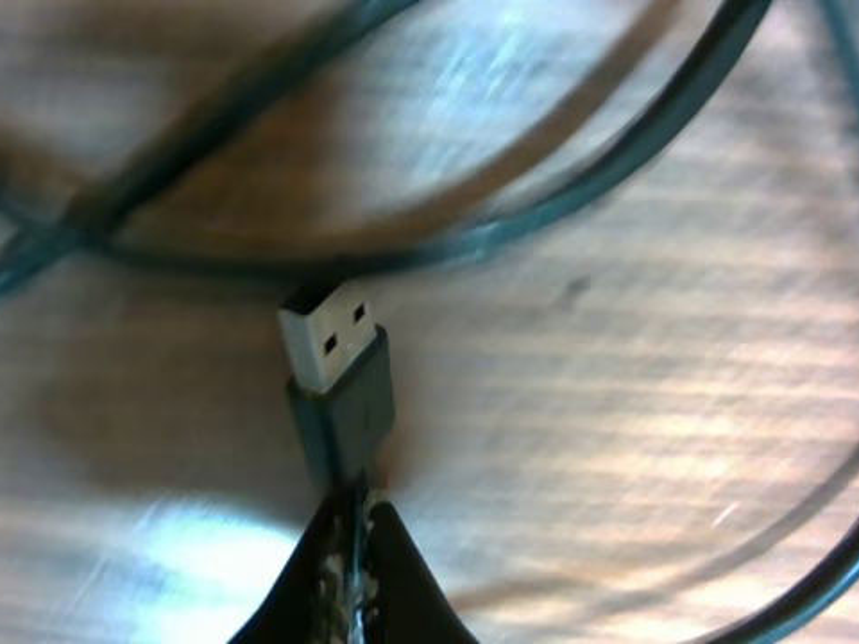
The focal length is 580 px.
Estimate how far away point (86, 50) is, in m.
0.070
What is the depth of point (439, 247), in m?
0.082
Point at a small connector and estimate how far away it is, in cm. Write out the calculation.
Pixel: (339, 387)
Opposite edges: (288, 392), (391, 379)
Size in the image = √((391 - 288)² + (392 - 379)²) = 104 px
Actual size ≈ 1.5 cm
Depth = focal length · actual size / size in the image = 580 · 1.5 / 104 = 8.4 cm
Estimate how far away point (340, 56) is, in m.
0.073
